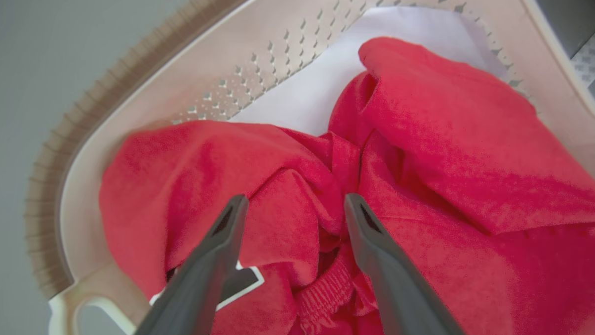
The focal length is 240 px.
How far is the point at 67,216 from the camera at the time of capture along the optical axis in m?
0.107

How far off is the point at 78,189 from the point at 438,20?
0.841 ft

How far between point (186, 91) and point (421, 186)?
0.154 metres

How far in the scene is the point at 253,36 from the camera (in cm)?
14.6

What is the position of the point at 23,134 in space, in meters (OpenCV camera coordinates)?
(-0.303, -0.037, 0.246)

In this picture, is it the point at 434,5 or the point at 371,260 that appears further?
the point at 434,5

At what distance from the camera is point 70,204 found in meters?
0.109

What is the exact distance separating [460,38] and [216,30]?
0.572 feet

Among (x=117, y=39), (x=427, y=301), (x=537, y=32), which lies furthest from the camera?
(x=117, y=39)

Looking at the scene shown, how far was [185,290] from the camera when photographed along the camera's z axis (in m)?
0.061

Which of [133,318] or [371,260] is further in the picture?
[133,318]

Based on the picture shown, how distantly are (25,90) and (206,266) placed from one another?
1.129 feet

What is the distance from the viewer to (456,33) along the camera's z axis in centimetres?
18.2

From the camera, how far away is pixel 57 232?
0.102 m

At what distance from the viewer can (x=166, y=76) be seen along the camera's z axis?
4.88 inches

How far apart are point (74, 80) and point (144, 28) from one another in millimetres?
95

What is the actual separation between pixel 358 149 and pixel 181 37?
0.388 feet

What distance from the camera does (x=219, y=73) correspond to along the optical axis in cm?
15.1

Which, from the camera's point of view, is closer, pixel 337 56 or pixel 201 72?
pixel 201 72

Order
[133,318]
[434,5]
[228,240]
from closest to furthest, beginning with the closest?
[228,240] < [133,318] < [434,5]

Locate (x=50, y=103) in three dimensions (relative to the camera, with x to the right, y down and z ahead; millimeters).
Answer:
(-269, -70, 249)

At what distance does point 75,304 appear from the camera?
0.097 meters

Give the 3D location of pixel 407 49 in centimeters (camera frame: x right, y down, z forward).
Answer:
(6.9, -7.4, 15.6)
